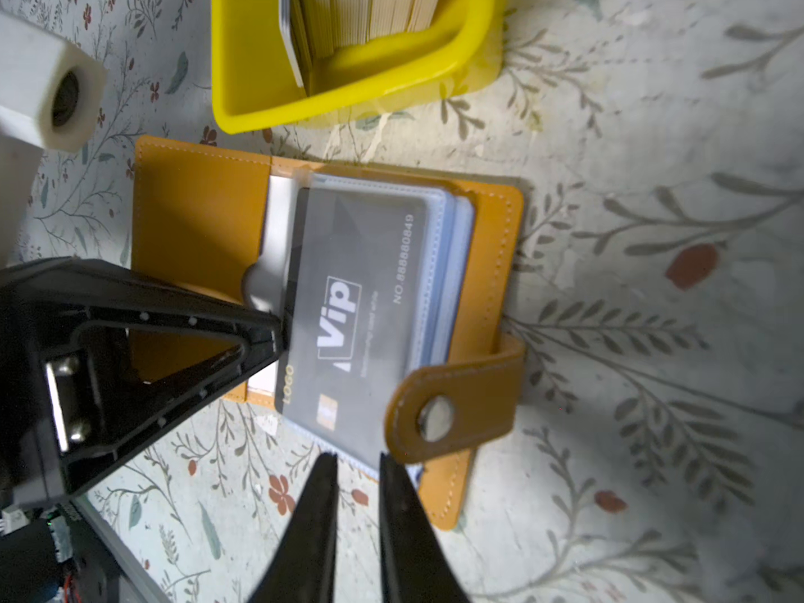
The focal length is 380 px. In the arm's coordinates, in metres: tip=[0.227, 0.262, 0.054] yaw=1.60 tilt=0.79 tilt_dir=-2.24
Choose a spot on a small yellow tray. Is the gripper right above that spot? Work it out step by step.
Small yellow tray: pixel (405, 70)
Going straight down, the gripper lands at: (433, 417)
Gap right in the image ≈ 0.016 m, after correcting for the viewing angle (in raw pixels, the point is left of the landing spot)
Gap up in the image ≈ 0.091 m
Image right, in the arm's axes = (cos(yaw), sin(yaw)) = (cos(1.60), sin(1.60)) = (-0.029, 1.000)
Image up, in the arm's axes = (-sin(yaw), cos(yaw)) = (-1.000, -0.029)
Move = gap right · image right + gap up · image up = 0.016 · (-0.029, 1.000) + 0.091 · (-1.000, -0.029) = (-0.091, 0.013) m
Target = tip + move = (0.227, 0.262) + (-0.091, 0.013) = (0.136, 0.275) m
Length of the move = √((-0.091)² + 0.013²) = 0.092 m
Lined up (within 0.02 m)? 0.092 ≥ 0.02, so no
